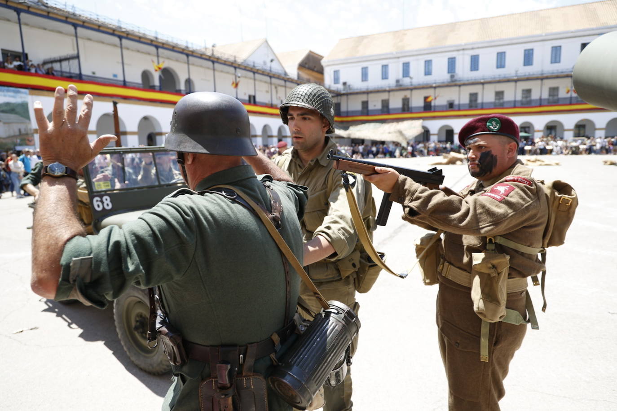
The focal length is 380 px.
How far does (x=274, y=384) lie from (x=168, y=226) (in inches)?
26.8

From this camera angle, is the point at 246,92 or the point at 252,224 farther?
the point at 246,92

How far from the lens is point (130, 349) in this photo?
3.34 meters

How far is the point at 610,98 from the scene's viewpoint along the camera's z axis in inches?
47.4

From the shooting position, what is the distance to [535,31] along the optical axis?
39.5 meters

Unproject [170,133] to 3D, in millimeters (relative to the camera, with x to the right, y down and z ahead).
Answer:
(-518, -270, 1428)

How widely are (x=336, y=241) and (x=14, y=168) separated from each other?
54.8ft

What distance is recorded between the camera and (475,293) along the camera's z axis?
1.91 metres

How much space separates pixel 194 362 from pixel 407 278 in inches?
166

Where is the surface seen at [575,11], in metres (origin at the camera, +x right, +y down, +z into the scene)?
(27.77, -20.19, 39.66)

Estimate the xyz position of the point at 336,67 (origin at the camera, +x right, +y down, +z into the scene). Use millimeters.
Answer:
(3444, -17276, 47469)

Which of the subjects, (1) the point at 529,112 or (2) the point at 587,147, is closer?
(2) the point at 587,147

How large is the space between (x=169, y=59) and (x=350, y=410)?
102 ft

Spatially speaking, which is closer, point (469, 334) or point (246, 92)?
point (469, 334)

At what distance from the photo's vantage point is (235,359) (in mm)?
1316

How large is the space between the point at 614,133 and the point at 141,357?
4706cm

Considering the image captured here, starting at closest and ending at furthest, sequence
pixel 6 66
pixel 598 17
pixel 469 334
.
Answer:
pixel 469 334 < pixel 6 66 < pixel 598 17

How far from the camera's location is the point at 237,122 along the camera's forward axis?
142 centimetres

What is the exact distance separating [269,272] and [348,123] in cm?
4567

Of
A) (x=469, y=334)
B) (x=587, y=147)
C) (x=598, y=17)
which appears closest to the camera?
(x=469, y=334)

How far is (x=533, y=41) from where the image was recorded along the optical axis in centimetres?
3866

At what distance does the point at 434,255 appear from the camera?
2.39m

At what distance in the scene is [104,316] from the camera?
4.34 meters
